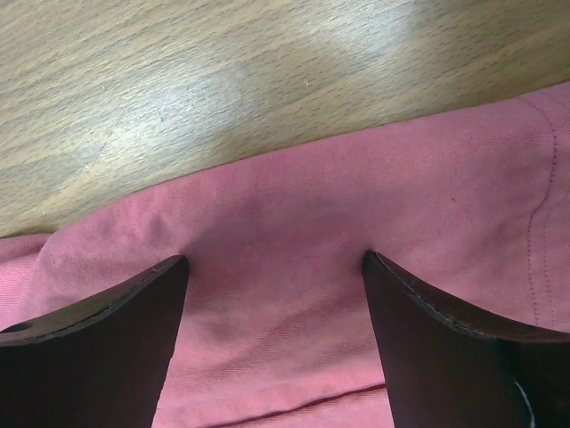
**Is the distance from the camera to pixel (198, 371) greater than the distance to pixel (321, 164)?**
yes

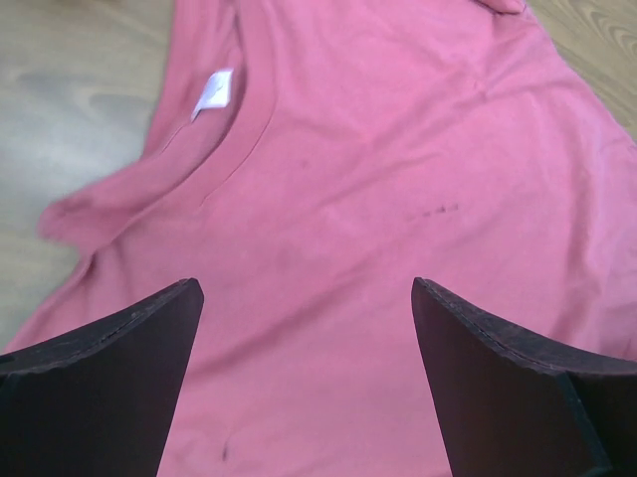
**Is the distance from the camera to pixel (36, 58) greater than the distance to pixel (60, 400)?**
yes

